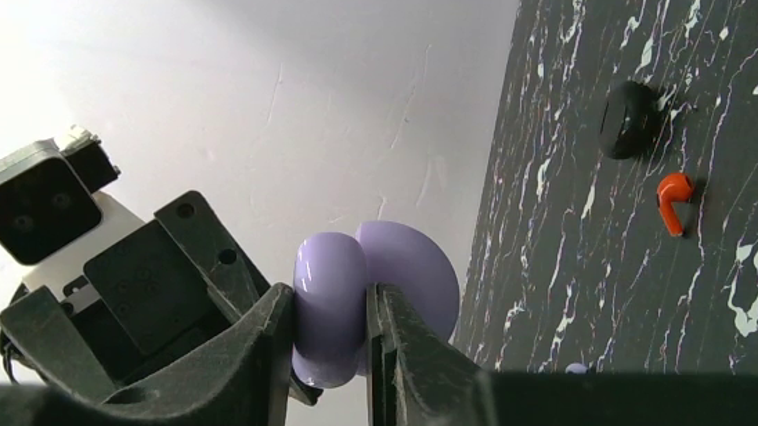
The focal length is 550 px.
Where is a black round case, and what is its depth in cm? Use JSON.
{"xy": [631, 121], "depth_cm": 32.4}
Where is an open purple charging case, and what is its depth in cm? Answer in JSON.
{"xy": [334, 295], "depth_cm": 14.0}
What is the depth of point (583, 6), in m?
0.488
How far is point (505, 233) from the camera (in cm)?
62.9
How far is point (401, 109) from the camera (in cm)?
79.7
